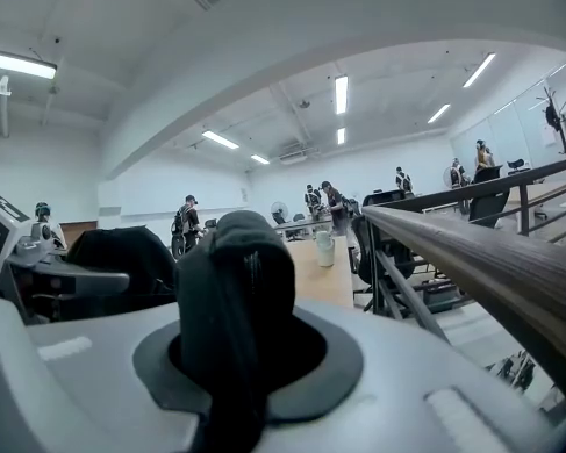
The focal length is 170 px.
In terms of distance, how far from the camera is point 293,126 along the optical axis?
463.0 cm

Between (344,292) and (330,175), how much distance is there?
20.241ft

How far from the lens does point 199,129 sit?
3.35 m

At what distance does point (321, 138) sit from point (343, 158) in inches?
42.40

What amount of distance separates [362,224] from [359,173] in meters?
5.56

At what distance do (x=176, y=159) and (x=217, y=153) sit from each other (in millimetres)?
1519

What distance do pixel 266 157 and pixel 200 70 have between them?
5.11 m

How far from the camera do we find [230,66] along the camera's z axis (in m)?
1.08

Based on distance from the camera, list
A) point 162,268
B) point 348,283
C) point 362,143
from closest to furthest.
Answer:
1. point 162,268
2. point 348,283
3. point 362,143

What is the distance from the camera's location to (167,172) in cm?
344.3

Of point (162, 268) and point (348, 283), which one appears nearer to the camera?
point (162, 268)

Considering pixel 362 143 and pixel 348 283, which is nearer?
pixel 348 283

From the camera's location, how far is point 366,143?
571.4 centimetres

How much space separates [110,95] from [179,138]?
6.285 feet

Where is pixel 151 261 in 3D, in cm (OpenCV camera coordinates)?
(-15.1, 4.7, 17.1)

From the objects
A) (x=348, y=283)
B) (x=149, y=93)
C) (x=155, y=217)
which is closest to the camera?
(x=348, y=283)

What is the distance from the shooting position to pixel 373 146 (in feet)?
18.75

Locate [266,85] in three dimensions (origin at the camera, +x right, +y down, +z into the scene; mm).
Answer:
(-98, -1197, 1209)

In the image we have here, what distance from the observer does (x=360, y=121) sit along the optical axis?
210.48 inches

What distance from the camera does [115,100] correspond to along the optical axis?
1.59m

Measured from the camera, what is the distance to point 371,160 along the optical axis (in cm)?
584.8

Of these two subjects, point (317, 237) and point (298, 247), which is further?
point (298, 247)

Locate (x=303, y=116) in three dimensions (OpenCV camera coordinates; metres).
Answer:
(0.707, -3.162, 4.553)
